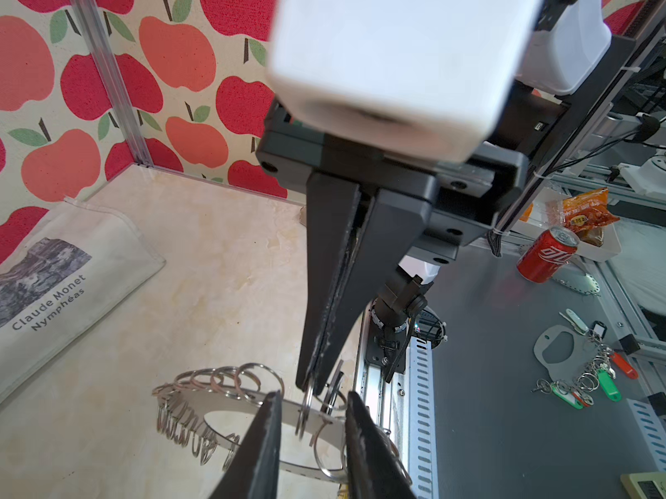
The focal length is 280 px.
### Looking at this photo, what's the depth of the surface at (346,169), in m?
0.104

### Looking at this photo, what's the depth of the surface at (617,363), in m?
0.571

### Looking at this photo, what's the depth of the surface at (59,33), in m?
0.545

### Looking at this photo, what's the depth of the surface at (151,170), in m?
0.751

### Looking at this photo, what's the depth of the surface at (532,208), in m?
0.780

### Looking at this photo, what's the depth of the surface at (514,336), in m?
0.581

